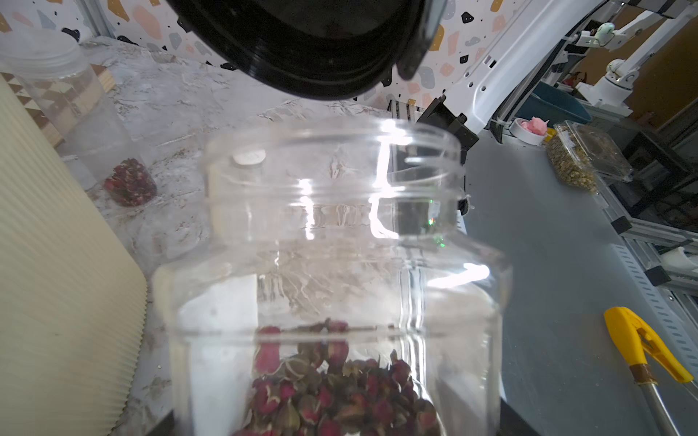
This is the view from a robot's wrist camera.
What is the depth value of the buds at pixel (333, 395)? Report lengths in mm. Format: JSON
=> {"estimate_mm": 72}
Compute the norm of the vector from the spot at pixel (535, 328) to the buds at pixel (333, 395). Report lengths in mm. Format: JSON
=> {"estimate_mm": 422}
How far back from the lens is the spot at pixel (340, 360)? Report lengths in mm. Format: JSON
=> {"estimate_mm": 194}
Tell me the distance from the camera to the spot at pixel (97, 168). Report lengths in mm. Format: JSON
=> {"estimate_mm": 284}
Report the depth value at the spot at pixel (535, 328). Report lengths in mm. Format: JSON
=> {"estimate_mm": 365}
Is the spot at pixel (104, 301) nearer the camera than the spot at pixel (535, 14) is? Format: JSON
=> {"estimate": true}
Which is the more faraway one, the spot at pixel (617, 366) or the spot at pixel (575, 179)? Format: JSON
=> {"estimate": "spot at pixel (575, 179)"}
